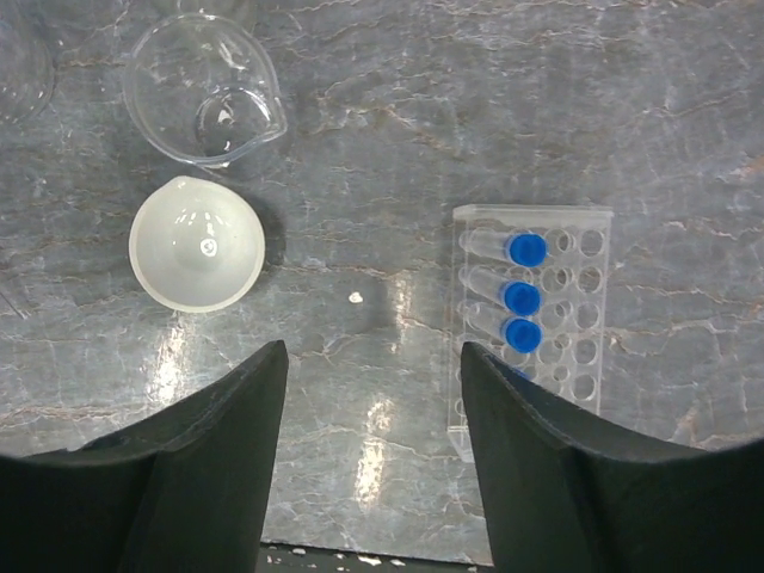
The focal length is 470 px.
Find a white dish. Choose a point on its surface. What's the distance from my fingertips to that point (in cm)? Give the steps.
Where the fingertips would meet: pixel (373, 352), depth: about 14.9 cm
White dish: pixel (197, 238), depth: about 23.7 cm
Ahead = object depth - fingertip depth = 23.7 - 14.9 = 8.8 cm
Right of the fingertips: about -9.1 cm
Down from the fingertips: about -4.6 cm
Distance = sqrt(ahead^2 + right^2 + down^2) = sqrt(8.8^2 + (-9.1)^2 + (-4.6)^2) = 13.5 cm
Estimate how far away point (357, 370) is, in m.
0.27
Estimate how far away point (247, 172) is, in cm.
24.9
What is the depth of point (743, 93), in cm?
27.3
